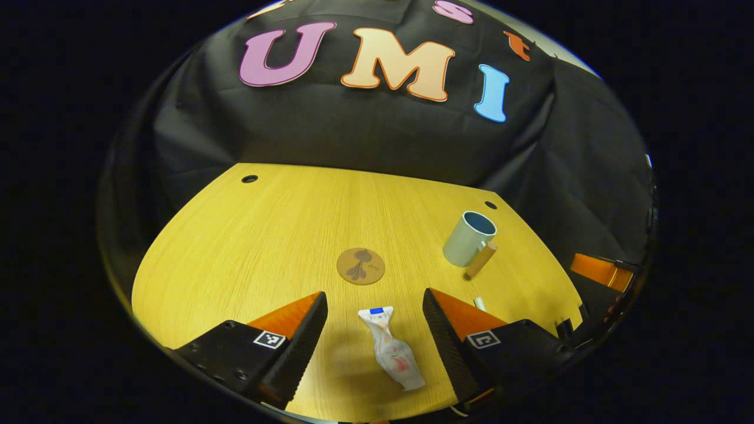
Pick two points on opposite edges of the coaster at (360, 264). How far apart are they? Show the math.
True size ≈ 8.2 cm
Opposite edges: (336, 266), (384, 266)
Apparent size = 384 - 336 = 48 px
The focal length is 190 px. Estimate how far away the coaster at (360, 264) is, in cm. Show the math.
Depth = focal length × true size / apparent size = 190 × 8.2 / 48 = 32.5 cm
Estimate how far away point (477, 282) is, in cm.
31.3
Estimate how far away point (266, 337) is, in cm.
6.3
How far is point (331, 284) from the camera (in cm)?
26.8
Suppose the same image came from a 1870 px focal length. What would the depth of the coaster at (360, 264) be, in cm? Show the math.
Depth = focal length × true size / apparent size = 1870 × 8.2 / 48 = 319.5 cm
